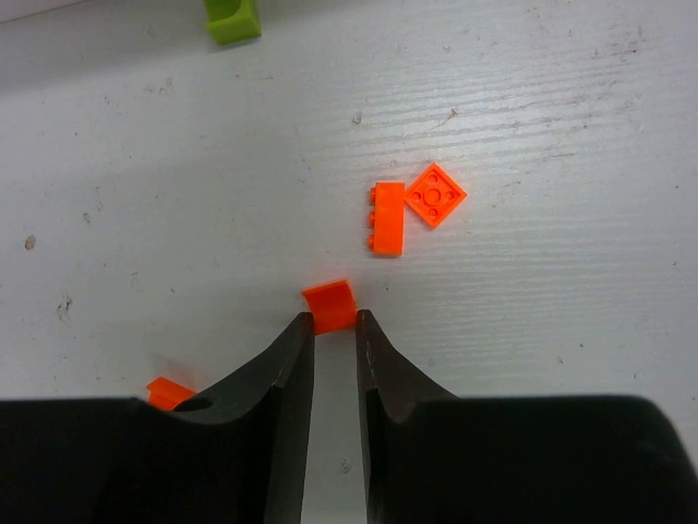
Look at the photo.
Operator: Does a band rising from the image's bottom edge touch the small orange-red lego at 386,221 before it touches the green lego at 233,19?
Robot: yes
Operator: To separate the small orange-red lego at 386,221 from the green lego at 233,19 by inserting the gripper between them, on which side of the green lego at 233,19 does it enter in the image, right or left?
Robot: right
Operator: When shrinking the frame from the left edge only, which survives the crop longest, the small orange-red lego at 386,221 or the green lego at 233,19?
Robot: the small orange-red lego
